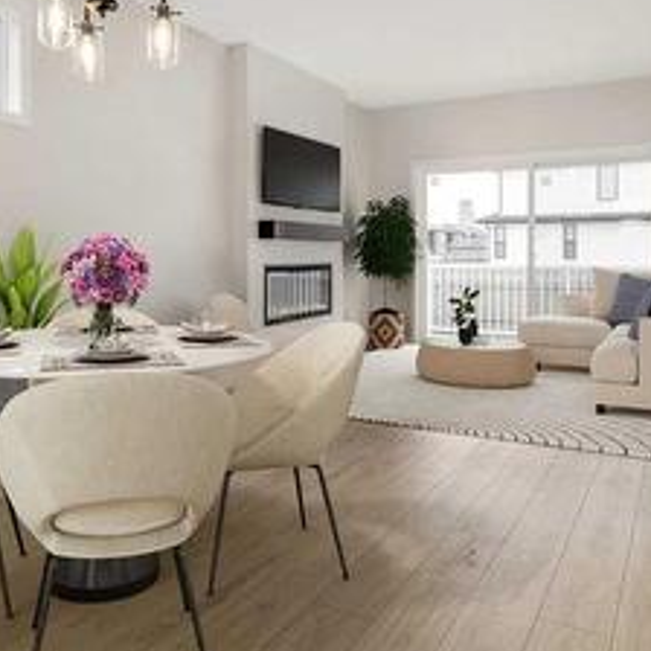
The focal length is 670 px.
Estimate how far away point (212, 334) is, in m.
2.39
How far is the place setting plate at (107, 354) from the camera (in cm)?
190.2
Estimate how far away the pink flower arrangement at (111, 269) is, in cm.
203.7
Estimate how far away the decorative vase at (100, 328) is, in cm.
211.3
